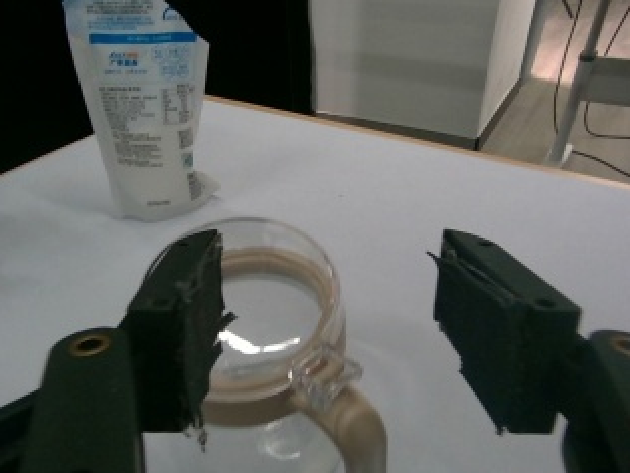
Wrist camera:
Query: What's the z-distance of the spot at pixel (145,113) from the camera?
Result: 34.0 centimeters
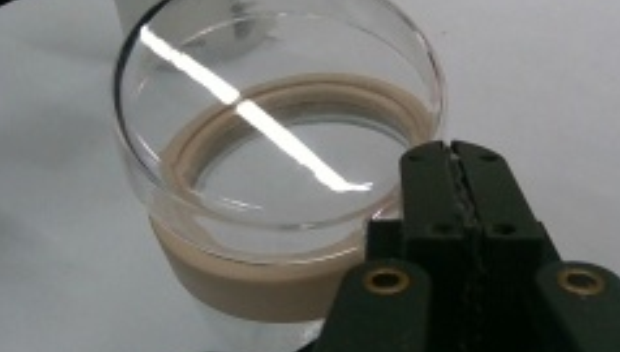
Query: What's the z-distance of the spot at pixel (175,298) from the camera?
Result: 24.7 centimeters
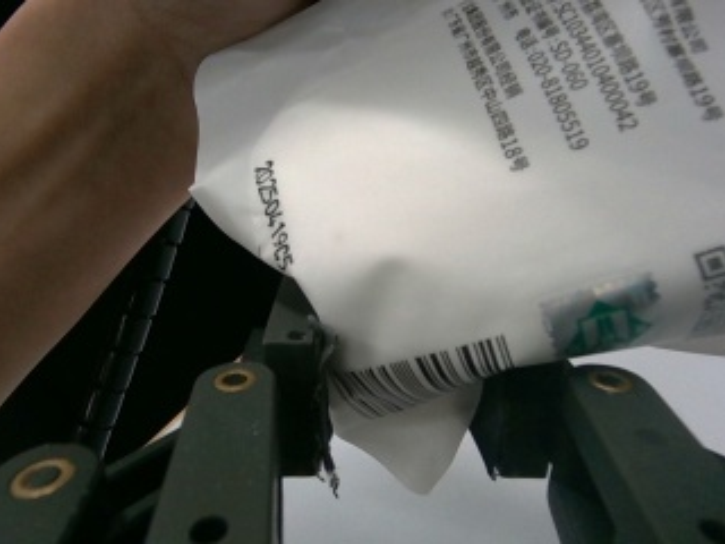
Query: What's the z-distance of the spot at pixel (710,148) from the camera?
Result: 8.4 centimeters
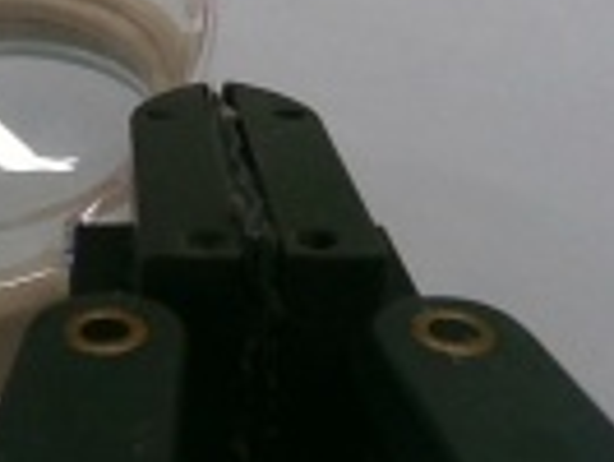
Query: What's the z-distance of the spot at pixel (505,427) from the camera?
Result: 6.5 centimeters
